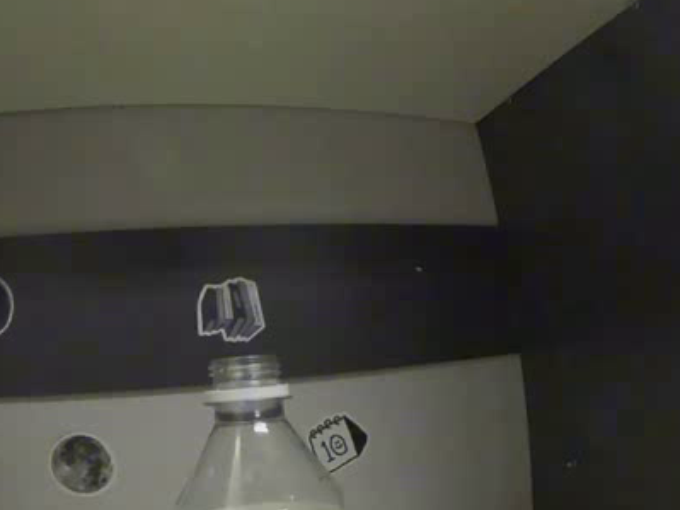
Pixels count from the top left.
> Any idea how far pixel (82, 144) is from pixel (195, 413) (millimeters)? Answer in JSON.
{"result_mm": 226}
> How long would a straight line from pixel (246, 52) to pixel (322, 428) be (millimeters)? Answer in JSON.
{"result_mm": 288}
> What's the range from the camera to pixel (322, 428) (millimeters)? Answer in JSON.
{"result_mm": 343}
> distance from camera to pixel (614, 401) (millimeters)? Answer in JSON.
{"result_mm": 315}
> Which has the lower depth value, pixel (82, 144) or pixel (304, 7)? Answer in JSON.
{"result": "pixel (304, 7)"}
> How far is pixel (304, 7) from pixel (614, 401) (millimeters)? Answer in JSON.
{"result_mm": 340}
